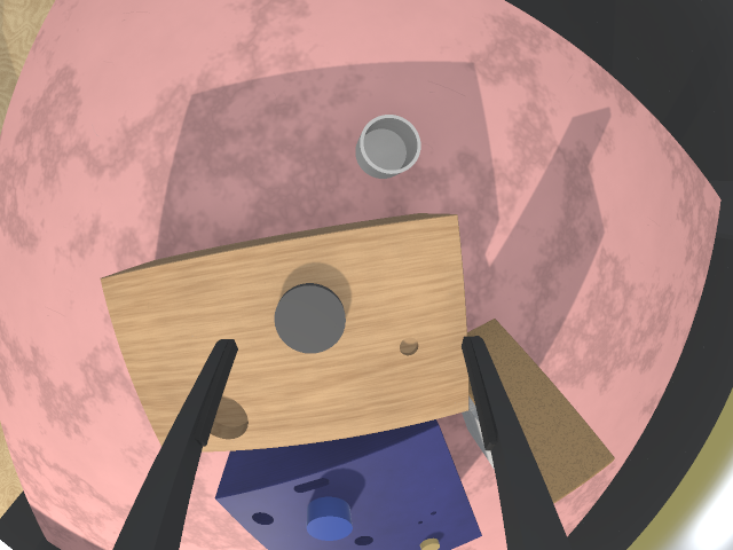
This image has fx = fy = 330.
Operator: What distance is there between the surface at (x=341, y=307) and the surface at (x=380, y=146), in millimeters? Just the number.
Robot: 128
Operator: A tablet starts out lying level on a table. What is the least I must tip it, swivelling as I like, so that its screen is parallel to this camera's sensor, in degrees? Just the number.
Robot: 13
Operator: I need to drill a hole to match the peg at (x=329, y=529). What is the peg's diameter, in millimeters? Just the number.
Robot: 32
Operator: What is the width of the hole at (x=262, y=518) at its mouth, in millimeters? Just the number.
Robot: 17
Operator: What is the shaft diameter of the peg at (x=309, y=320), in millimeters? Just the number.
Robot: 36
